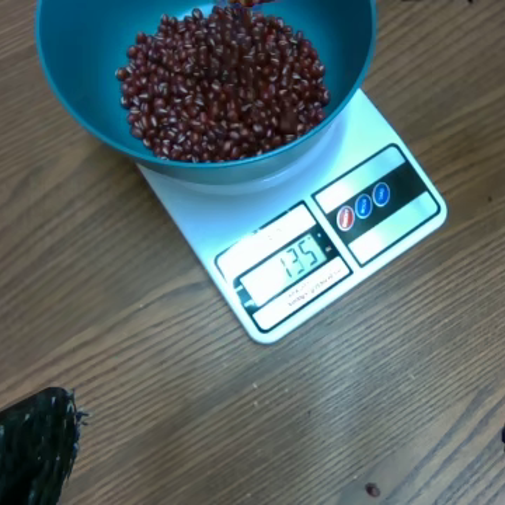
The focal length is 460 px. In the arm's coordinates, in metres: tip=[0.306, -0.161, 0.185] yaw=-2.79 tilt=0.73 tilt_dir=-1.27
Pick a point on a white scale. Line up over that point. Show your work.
White scale: pixel (292, 233)
Spot straight below the gripper: (284, 392)
Error right in the image ≈ 0.004 m
Error up in the image ≈ 0.094 m
Image right, in the arm's axes = (cos(yaw), sin(yaw)) = (cos(-2.79), sin(-2.79)) = (-0.939, -0.344)
Image up, in the arm's axes = (-sin(yaw), cos(yaw)) = (0.344, -0.939)
Move = error right × image right + error up × image up = 0.004 × (-0.939, -0.344) + 0.094 × (0.344, -0.939) = (0.029, -0.090) m
Goal = tip + move = (0.306, -0.161) + (0.029, -0.090) = (0.335, -0.251) m
Length of the move = √(0.029² + (-0.090)²) = 0.095 m
Lined up already (within 0.02 m)? 0.095 ≥ 0.02, so no
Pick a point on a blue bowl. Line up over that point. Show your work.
Blue bowl: pixel (87, 28)
Spot straight below the gripper: (284, 392)
Error right in the image ≈ -0.112 m
Error up in the image ≈ 0.191 m
Image right, in the arm's axes = (cos(yaw), sin(yaw)) = (cos(-2.79), sin(-2.79)) = (-0.939, -0.344)
Image up, in the arm's axes = (-sin(yaw), cos(yaw)) = (0.344, -0.939)
Move = error right × image right + error up × image up = -0.112 × (-0.939, -0.344) + 0.191 × (0.344, -0.939) = (0.171, -0.141) m
Goal = tip + move = (0.306, -0.161) + (0.171, -0.141) = (0.477, -0.302) m
Length of the move = √(0.171² + (-0.141)²) = 0.222 m
Lined up already (within 0.02 m)? 0.222 ≥ 0.02, so no
